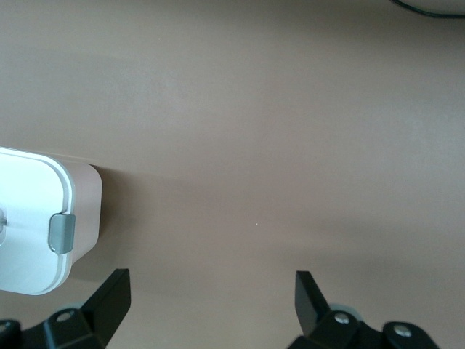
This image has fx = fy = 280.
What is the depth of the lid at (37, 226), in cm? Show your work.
Real size ≈ 23.8 cm
Opposite edges: (37, 154), (37, 294)
Apparent size = 294 − 154 = 140 px
Distance = focal length × real size ÷ apparent size = 280 × 23.8 ÷ 140 = 47.6 cm
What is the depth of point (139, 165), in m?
0.584
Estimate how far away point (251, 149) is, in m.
0.560
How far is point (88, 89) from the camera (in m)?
0.576
